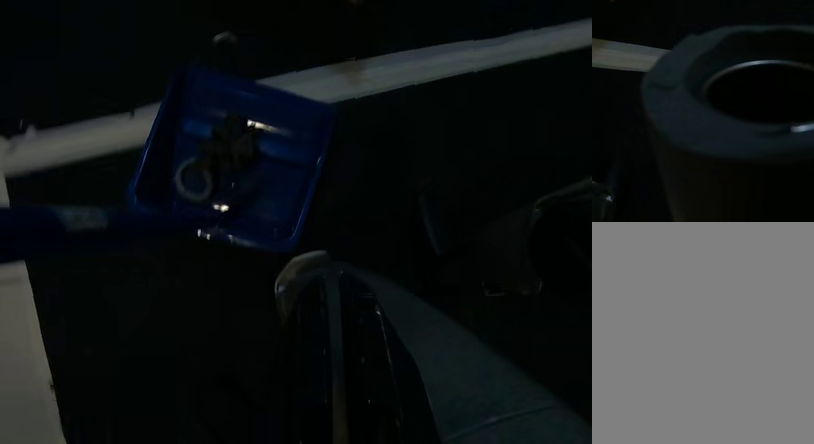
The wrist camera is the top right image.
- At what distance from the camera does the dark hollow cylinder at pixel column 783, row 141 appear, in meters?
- approximately 0.055 meters
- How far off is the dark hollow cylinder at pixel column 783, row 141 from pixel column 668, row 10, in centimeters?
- approximately 50.9 centimeters
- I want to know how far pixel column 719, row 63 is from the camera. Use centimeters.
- approximately 8.4 centimeters
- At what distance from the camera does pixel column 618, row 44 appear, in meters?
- approximately 0.513 meters
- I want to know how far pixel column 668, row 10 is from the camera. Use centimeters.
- approximately 52.4 centimeters
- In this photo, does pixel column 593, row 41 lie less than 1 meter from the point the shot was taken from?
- yes
